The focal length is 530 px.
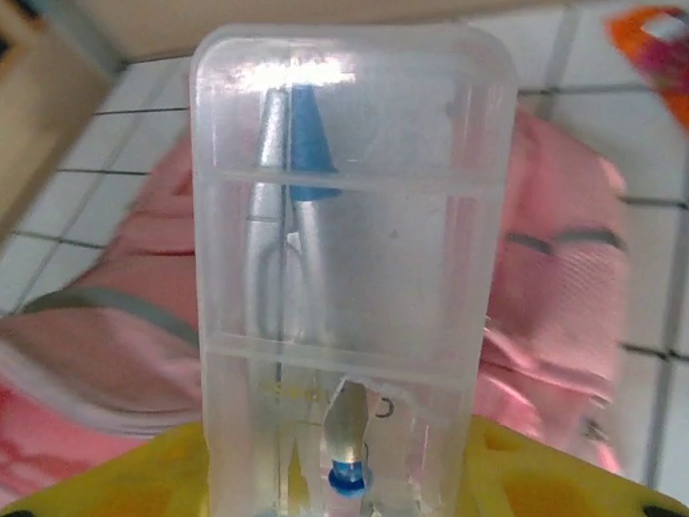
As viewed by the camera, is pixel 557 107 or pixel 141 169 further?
pixel 141 169

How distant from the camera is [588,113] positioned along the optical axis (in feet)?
1.29

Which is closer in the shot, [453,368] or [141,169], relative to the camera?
[453,368]

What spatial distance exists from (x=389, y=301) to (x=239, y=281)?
0.02 metres

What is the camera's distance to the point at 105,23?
758 mm

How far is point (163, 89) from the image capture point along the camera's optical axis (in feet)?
2.24

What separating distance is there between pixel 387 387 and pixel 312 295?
1.7 cm

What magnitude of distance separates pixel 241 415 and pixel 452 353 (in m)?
0.03

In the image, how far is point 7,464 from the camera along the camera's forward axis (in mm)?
246

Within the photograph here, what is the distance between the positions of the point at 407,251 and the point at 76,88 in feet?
2.82

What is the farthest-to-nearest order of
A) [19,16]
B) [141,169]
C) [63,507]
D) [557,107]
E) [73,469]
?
[19,16] > [141,169] > [557,107] > [73,469] > [63,507]

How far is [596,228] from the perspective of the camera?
0.953 feet

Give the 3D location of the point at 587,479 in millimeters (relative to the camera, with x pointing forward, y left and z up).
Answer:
(70, -32, -29)

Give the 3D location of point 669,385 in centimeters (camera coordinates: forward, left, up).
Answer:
(28.4, -17.1, -6.7)

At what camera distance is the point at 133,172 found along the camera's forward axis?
1.993ft

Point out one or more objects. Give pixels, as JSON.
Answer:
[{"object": "clear plastic case", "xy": [352, 268]}]

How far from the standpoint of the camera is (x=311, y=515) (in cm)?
8.2

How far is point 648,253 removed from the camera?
0.32 meters
